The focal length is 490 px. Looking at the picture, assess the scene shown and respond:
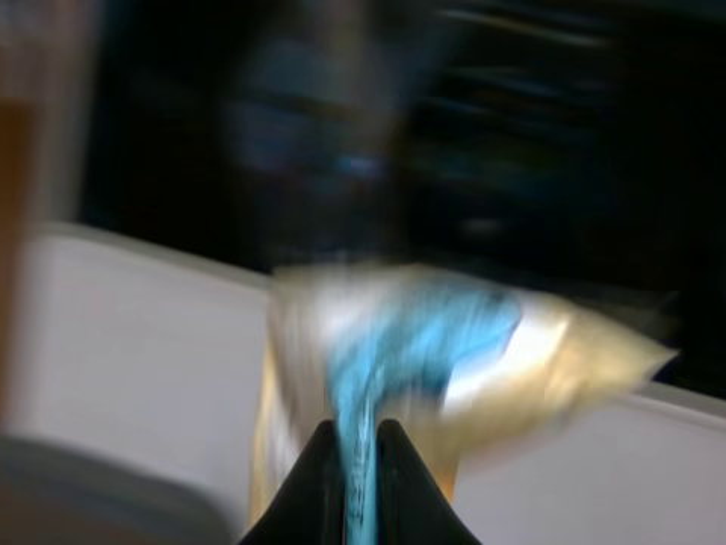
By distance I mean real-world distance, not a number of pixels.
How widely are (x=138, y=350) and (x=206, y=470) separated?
7.41 inches

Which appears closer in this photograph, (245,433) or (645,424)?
(645,424)

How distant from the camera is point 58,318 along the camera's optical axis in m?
0.656

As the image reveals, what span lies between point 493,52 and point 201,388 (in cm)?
55.5

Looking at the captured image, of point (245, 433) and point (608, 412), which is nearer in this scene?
point (608, 412)

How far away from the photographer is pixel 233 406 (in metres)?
0.643

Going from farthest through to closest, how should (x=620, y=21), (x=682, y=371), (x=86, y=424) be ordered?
(x=86, y=424)
(x=682, y=371)
(x=620, y=21)

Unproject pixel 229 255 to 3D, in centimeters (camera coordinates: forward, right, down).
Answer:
(64.8, -17.8, -2.3)

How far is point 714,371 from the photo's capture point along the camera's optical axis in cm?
60.7

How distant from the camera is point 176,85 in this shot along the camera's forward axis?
625 mm

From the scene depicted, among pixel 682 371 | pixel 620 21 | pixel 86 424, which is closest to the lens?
pixel 620 21

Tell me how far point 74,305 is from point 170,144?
0.251 metres

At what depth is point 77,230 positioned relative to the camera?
657mm

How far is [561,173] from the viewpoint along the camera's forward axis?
1.940 feet

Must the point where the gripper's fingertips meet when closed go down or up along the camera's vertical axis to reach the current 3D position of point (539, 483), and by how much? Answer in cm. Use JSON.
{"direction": "down", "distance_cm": 22.9}

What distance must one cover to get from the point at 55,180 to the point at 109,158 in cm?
8.4

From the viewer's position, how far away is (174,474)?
674mm

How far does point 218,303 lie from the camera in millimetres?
624

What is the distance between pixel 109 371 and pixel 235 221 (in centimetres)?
26.9

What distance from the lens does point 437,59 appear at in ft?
1.920

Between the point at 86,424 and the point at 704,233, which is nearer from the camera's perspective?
the point at 704,233

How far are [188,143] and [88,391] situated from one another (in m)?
0.367

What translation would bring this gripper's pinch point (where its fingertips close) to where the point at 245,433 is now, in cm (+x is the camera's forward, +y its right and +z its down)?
(55.4, -15.3, 18.0)

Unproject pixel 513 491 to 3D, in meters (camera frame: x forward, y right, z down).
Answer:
(0.615, 0.188, 0.274)

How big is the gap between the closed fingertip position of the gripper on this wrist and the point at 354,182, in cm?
54.3

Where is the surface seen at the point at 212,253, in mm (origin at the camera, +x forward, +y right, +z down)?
(650, -200, -25)

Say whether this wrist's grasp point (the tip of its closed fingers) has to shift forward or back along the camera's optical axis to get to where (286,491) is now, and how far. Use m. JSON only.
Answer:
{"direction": "back", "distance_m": 0.027}
